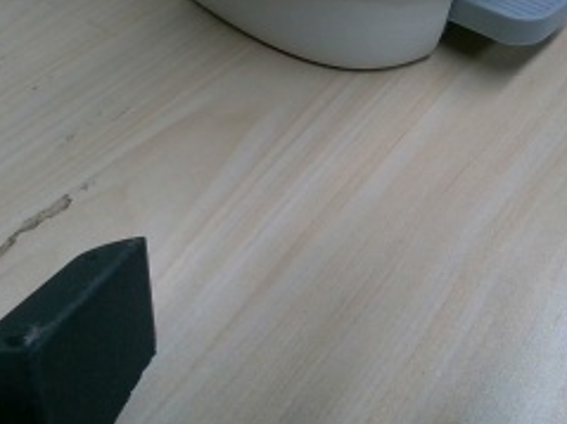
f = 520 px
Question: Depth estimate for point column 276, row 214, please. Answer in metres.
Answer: 0.169 m

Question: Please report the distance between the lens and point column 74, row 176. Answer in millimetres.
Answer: 182 mm

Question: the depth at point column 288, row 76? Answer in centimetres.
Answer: 20.8 cm

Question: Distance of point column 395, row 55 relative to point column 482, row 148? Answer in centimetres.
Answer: 5.2 cm

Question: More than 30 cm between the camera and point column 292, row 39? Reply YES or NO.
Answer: NO

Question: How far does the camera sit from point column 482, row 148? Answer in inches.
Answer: 7.2 in

